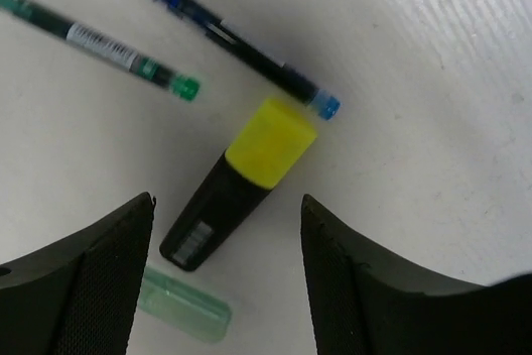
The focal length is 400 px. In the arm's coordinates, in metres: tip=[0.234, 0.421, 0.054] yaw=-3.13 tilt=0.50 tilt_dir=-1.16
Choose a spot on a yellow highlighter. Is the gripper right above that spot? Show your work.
Yellow highlighter: pixel (276, 137)
Spot straight below the gripper: (239, 175)
Error right in the image ≈ 0.015 m
Error up in the image ≈ 0.018 m
Image right, in the arm's axes = (cos(yaw), sin(yaw)) = (cos(-3.13), sin(-3.13)) = (-1.000, -0.012)
Image up, in the arm's axes = (-sin(yaw), cos(yaw)) = (0.012, -1.000)
Move = error right * image right + error up * image up = 0.015 * (-1.000, -0.012) + 0.018 * (0.012, -1.000) = (-0.015, -0.018) m
Goal = tip + move = (0.234, 0.421) + (-0.015, -0.018) = (0.219, 0.403) m
Distance to move = sqrt((-0.015)^2 + (-0.018)^2) = 0.023 m
Lined up (within 0.02 m)? 0.023 >= 0.02, so no
